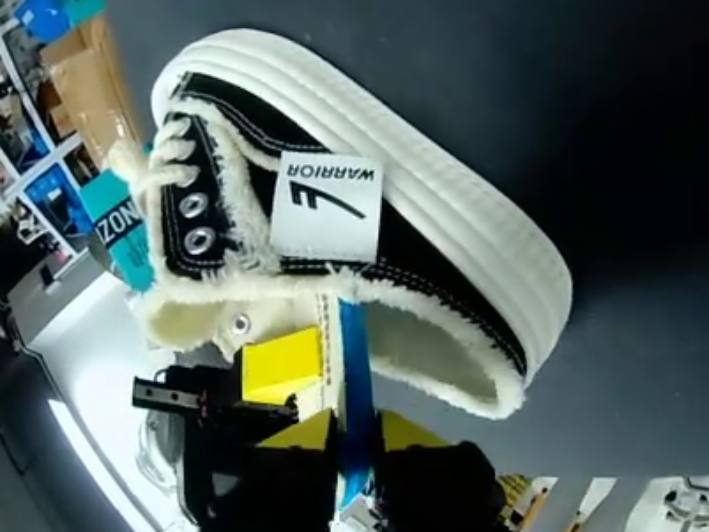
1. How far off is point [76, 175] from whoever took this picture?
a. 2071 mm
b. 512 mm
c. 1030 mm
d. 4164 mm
a
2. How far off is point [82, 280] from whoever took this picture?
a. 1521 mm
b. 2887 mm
b
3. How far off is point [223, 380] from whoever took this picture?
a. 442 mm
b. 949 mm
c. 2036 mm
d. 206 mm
d
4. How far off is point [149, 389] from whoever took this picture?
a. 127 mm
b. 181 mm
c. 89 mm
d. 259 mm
b
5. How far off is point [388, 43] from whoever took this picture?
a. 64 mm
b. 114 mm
b
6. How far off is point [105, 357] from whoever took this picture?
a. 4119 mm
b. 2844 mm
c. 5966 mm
b
